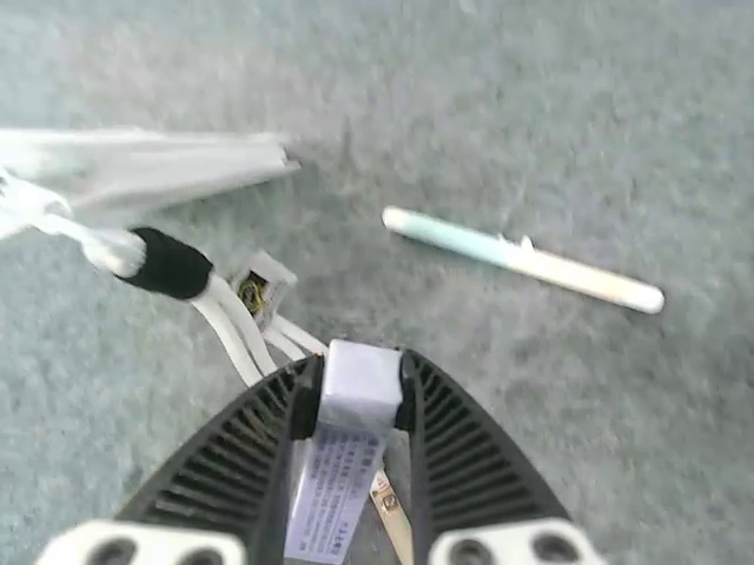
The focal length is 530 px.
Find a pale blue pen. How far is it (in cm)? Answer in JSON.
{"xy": [524, 259], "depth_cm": 27.1}
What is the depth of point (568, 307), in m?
0.266
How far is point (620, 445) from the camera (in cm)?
24.1
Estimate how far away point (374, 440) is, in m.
0.128
